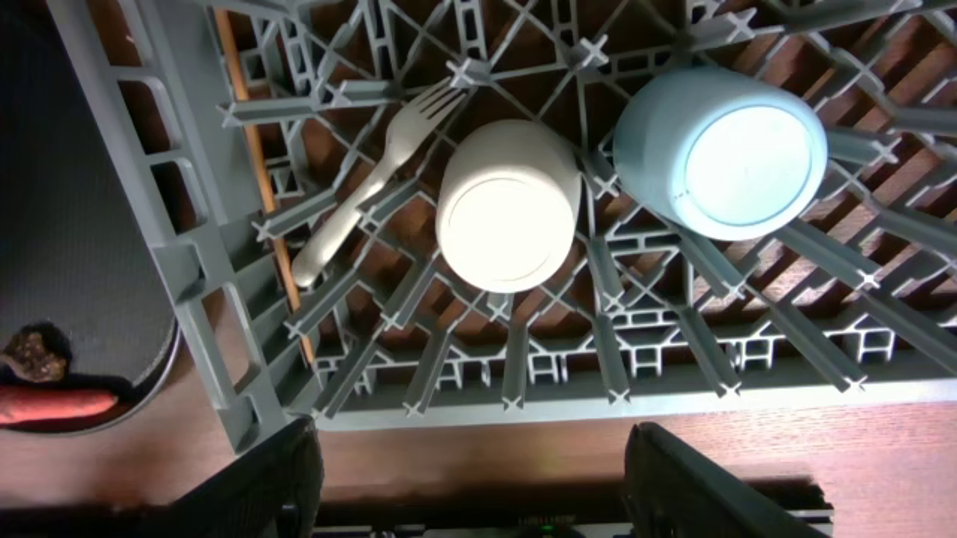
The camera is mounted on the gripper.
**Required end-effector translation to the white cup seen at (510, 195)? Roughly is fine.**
1 cm right, 2 cm up, 12 cm forward

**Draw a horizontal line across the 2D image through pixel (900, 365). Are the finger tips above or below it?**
below

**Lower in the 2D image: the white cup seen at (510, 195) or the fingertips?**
the fingertips

